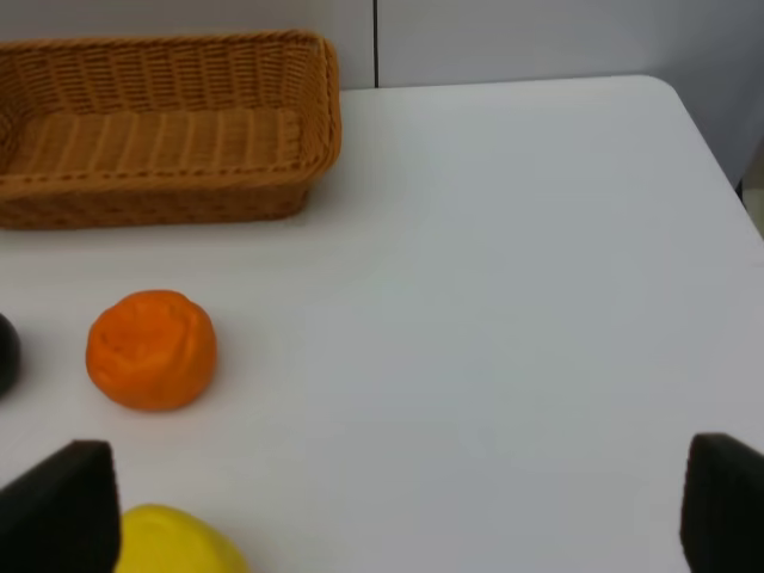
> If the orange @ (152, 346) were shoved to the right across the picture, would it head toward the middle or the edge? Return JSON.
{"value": "the middle"}
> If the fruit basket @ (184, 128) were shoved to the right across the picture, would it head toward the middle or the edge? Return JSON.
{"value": "the middle"}
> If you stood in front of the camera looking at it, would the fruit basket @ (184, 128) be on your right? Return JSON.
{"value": "yes"}
